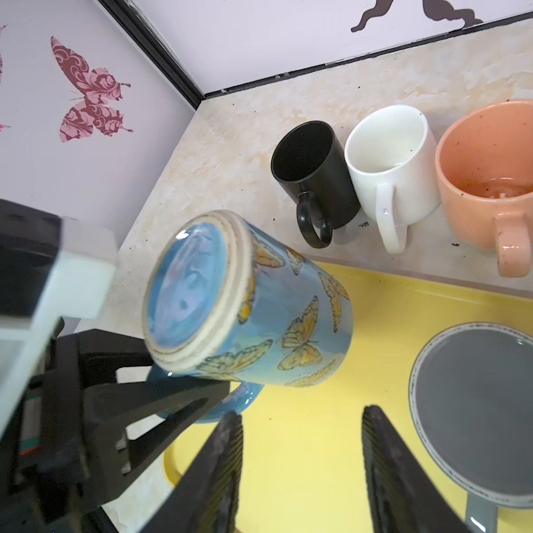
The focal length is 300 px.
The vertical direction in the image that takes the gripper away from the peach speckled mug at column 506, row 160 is down.
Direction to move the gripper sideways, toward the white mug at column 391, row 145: right.
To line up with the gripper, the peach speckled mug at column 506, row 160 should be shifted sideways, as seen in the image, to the left.
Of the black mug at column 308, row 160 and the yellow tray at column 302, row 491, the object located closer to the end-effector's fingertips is the yellow tray.
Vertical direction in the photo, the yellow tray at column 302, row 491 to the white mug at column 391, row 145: up.
